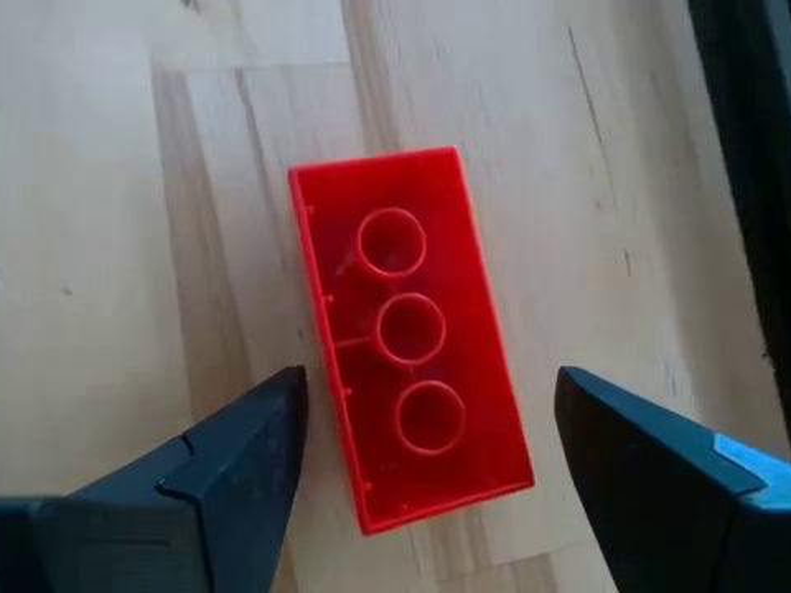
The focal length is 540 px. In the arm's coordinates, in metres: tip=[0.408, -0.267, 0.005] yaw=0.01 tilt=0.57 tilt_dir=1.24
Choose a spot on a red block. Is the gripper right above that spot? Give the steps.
Red block: at (412, 336)
Spot straight below the gripper: (438, 389)
Offset right in the picture ≈ -0.009 m
Offset up in the picture ≈ 0.009 m
Picture right, in the arm's axes = (cos(yaw), sin(yaw)) = (cos(0.01), sin(0.01)) = (1.000, 0.010)
Picture up, in the arm's axes = (-sin(yaw), cos(yaw)) = (-0.010, 1.000)
Move = offset right × picture right + offset up × picture up = -0.009 × (1.000, 0.010) + 0.009 × (-0.010, 1.000) = (-0.009, 0.009) m
New position = tip + move = (0.408, -0.267) + (-0.009, 0.009) = (0.399, -0.258) m
Distance to move = √((-0.009)² + 0.009²) = 0.013 m
Lined up (within 0.02 m)? 0.013 < 0.02, so yes
